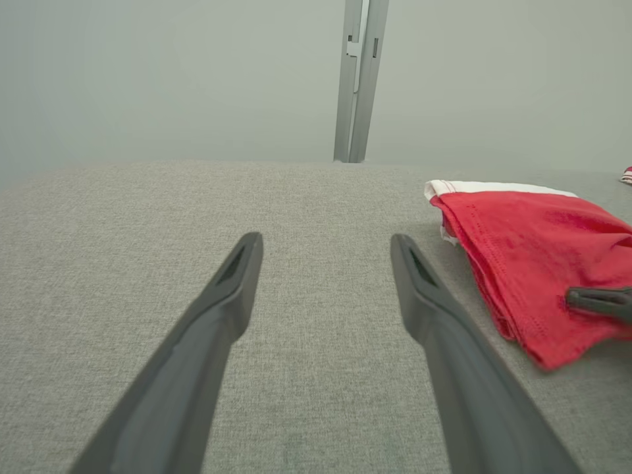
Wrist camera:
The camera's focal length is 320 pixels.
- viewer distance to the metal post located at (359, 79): 668 mm
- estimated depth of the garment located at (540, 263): 226 mm
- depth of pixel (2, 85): 619 mm
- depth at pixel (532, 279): 220 mm
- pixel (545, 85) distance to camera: 694 mm
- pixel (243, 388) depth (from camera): 185 mm
